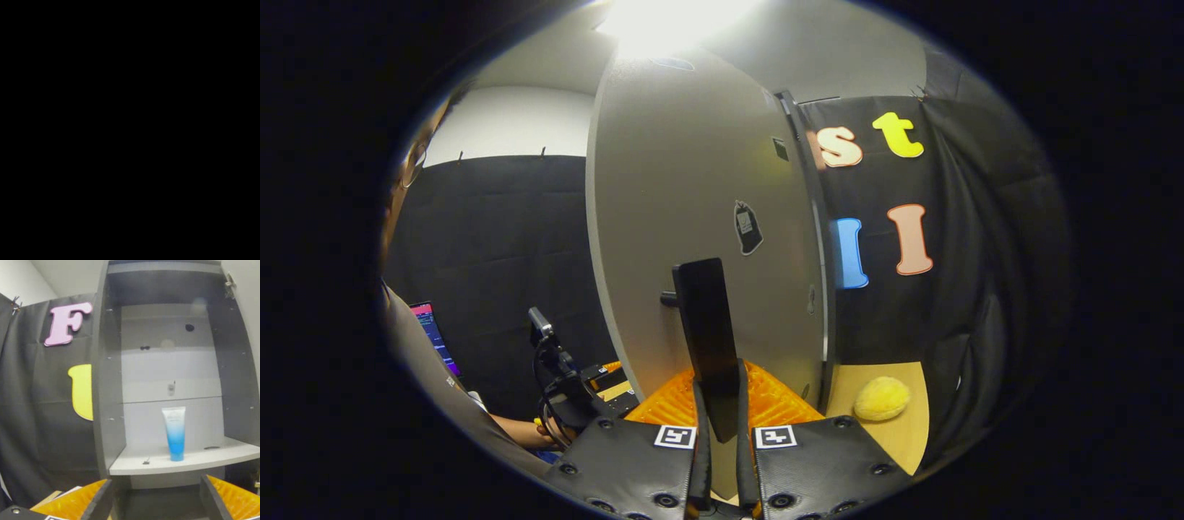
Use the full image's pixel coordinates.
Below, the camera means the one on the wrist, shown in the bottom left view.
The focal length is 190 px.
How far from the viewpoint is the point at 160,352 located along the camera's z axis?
694 millimetres

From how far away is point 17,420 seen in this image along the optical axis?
894 mm

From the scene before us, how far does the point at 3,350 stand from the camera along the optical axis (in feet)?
3.223

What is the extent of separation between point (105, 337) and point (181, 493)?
2.019ft

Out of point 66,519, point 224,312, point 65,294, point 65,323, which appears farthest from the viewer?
point 65,294

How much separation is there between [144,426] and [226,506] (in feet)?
1.885

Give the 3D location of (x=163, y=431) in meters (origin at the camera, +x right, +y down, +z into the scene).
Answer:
(0.118, 0.170, 0.634)

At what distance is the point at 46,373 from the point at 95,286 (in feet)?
7.223

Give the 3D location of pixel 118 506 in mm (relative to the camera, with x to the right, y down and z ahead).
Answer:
(-41, 326, 366)

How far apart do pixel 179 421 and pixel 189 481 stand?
1.235ft

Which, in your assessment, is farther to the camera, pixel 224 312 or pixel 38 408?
pixel 38 408

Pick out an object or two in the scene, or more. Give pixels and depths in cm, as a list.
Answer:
- blue-and-white tube [174,433]: 39.0 cm
- grey cabinet shelf [215,454]: 38.4 cm

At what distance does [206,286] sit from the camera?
1.710 feet

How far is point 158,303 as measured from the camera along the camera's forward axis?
719mm

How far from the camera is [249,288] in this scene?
1.009 ft

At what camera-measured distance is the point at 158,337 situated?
2.322 feet

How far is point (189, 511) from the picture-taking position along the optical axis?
1.289 feet

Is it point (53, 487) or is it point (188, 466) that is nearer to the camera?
point (188, 466)
